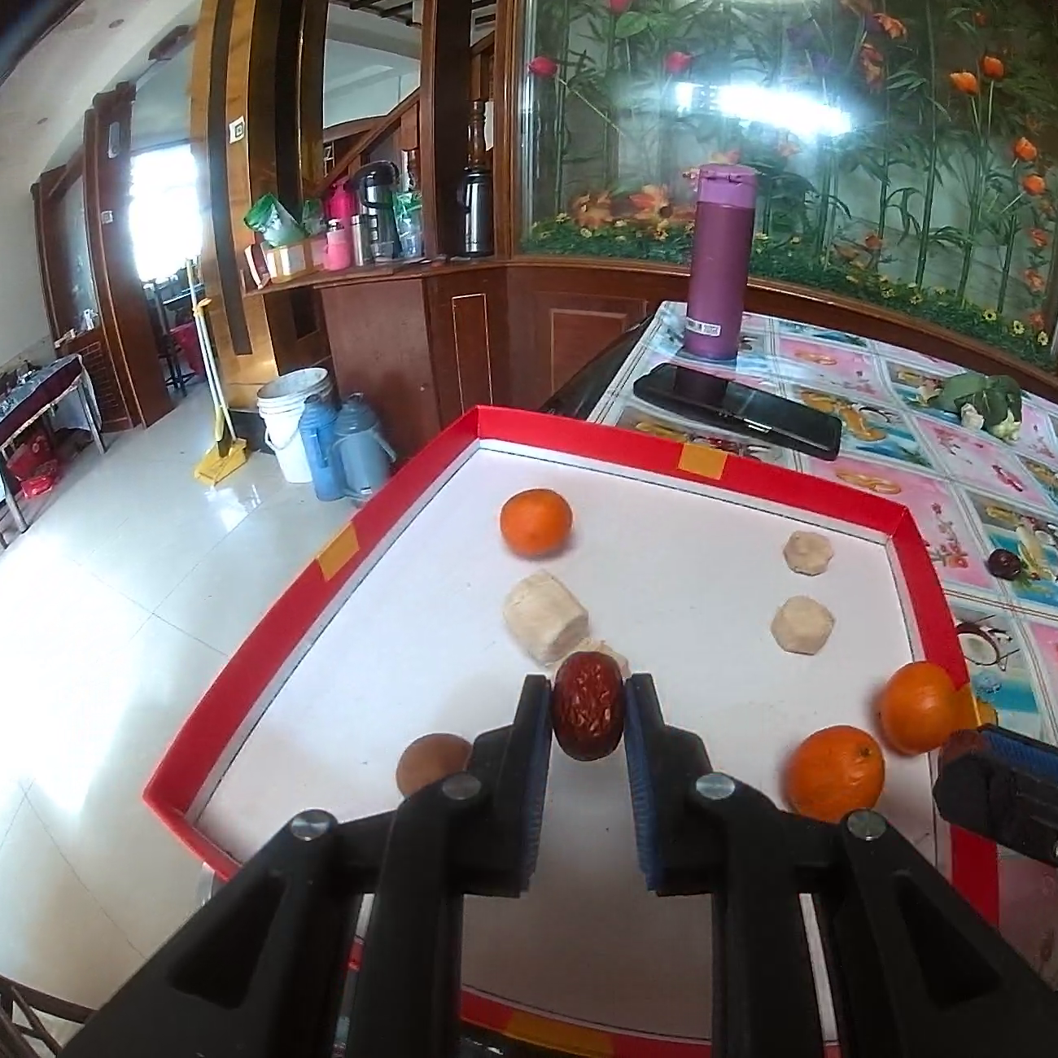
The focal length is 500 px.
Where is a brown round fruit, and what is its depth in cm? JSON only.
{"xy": [590, 688], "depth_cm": 11.3}
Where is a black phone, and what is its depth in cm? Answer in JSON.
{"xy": [694, 395], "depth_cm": 37.3}
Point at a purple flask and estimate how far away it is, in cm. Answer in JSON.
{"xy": [725, 189], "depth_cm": 37.4}
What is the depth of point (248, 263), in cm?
126.1
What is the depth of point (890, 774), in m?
0.15
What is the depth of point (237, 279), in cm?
135.3
